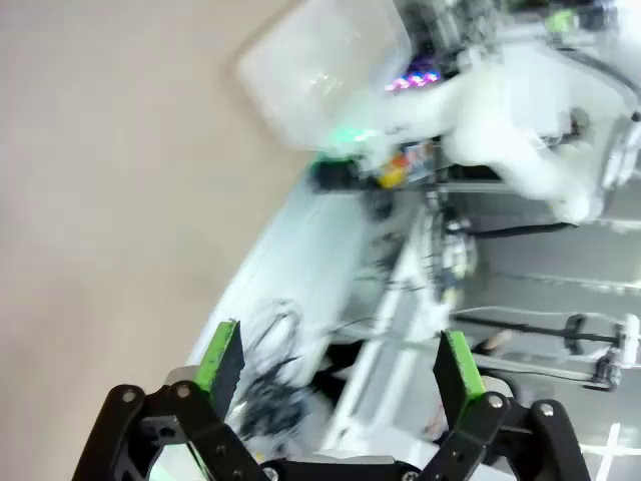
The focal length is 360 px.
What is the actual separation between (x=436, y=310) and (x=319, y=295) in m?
0.571

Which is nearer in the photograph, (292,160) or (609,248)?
(292,160)

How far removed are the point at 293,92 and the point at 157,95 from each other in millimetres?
246

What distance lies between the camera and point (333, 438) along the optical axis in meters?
0.825

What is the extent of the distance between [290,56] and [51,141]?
0.398 m

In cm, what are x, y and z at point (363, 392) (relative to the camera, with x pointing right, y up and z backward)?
(11.3, -38.9, -90.9)

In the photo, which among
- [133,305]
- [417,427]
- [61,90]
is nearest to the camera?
[61,90]

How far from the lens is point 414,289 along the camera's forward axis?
1.104 metres

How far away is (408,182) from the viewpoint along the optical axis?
3.673ft

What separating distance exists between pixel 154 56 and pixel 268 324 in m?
0.578

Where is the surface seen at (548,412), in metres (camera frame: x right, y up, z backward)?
(0.067, -0.049, -0.084)

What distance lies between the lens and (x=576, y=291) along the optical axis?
82.62 inches

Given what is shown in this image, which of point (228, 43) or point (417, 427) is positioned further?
point (417, 427)

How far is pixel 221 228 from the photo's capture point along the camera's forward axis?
0.486m

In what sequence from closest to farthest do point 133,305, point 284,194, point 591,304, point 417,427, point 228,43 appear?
1. point 133,305
2. point 228,43
3. point 284,194
4. point 417,427
5. point 591,304

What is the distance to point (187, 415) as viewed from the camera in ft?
0.282

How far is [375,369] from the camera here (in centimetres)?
93.9

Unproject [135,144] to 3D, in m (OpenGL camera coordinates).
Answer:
(-0.212, 0.116, -0.370)

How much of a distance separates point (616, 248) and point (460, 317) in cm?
173.9

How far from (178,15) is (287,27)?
210mm

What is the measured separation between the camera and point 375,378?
947mm

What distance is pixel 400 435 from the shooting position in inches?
41.08

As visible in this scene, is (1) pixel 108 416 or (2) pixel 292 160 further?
(2) pixel 292 160
